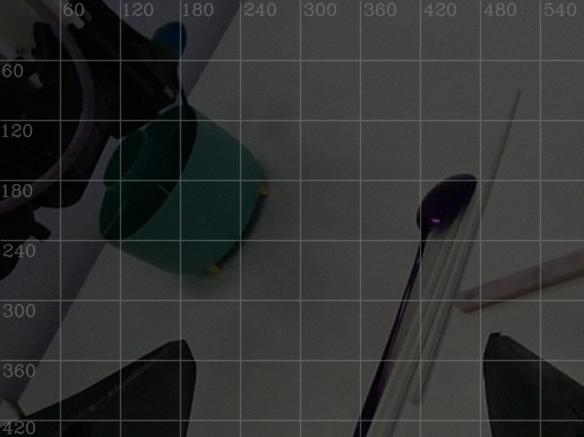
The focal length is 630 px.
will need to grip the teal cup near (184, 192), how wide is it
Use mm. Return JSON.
{"estimate_mm": 143}
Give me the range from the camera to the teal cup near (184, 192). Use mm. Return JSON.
{"estimate_mm": 525}
